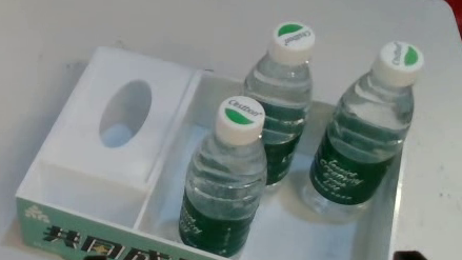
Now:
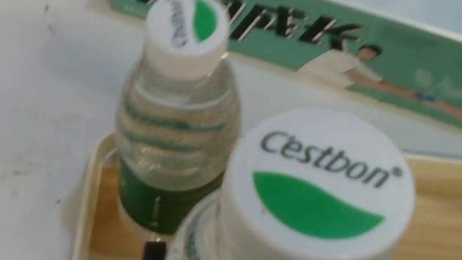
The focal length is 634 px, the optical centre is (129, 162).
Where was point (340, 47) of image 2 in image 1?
out of view
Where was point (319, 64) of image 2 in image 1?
out of view
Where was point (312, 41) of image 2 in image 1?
out of view
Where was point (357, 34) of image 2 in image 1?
out of view
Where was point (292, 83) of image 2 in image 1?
out of view
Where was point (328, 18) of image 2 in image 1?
out of view
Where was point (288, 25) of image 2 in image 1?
out of view
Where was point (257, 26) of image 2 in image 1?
out of view
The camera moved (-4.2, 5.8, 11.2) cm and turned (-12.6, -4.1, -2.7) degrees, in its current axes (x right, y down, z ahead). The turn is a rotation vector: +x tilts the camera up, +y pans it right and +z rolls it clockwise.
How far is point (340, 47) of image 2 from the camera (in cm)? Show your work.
In image 1: out of view, so can't triangulate
Depth ≈ 41.2 cm
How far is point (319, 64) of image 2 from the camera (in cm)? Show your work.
In image 1: out of view, so can't triangulate
Depth ≈ 43.5 cm
